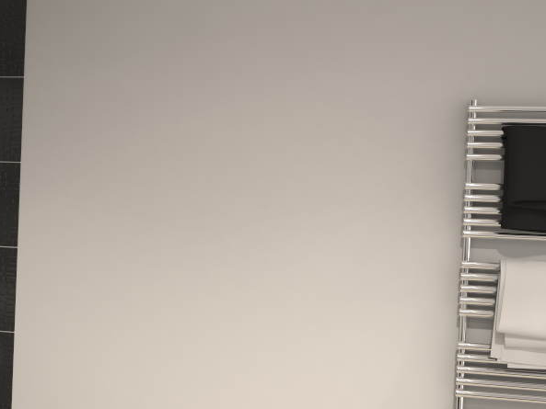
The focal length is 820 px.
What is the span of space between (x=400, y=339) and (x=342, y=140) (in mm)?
624

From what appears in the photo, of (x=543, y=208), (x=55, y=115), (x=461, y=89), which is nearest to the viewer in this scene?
(x=543, y=208)

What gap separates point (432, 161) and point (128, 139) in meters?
0.94

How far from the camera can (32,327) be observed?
2.61m

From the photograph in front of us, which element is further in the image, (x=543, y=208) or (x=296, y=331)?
(x=296, y=331)

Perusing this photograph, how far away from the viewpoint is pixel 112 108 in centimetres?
259

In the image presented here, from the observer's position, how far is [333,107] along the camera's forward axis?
98.5 inches

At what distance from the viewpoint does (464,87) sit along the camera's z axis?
245cm

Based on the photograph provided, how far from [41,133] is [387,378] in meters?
1.34

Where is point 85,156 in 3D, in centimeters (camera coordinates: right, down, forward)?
(-61, -15, 260)

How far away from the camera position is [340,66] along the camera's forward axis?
8.20 ft

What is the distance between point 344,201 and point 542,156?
567 millimetres

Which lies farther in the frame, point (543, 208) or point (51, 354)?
point (51, 354)

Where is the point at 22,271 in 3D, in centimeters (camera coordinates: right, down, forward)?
(-82, 22, 262)

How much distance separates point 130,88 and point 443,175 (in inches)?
39.6

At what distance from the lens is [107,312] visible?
2.58 metres

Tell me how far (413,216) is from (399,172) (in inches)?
5.5

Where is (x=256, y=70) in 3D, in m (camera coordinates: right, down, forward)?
(-0.05, -0.41, 2.53)

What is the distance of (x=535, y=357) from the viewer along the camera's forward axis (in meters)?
2.34

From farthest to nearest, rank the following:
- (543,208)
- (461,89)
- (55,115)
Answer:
(55,115), (461,89), (543,208)

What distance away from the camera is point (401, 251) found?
2.46 meters

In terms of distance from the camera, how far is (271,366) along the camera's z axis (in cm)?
251

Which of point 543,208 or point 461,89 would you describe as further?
point 461,89
